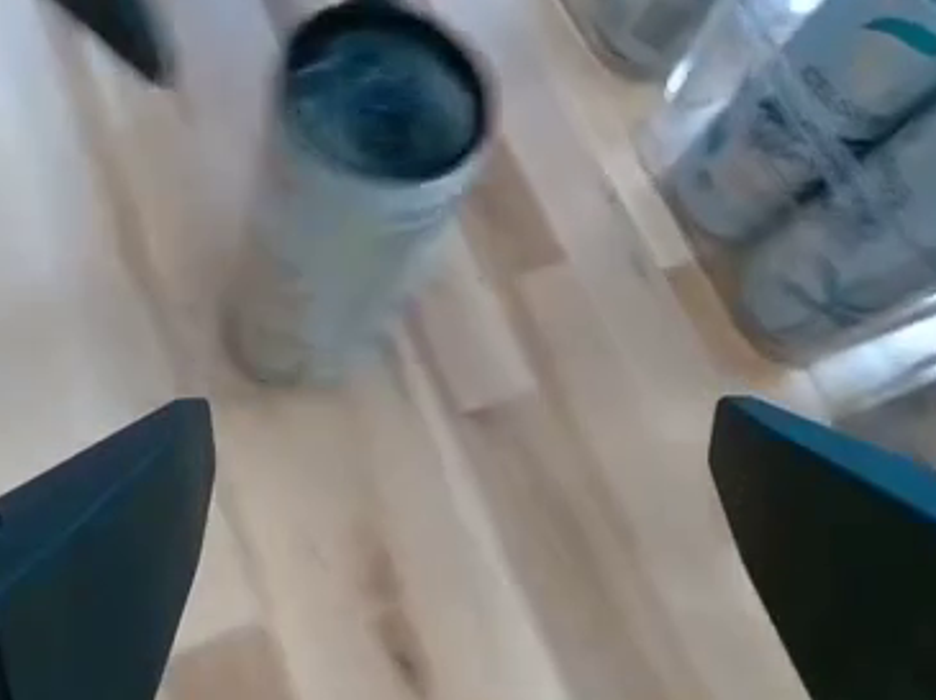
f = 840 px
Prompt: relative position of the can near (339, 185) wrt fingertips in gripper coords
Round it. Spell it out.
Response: left three centimetres, up one centimetre and forward eleven centimetres

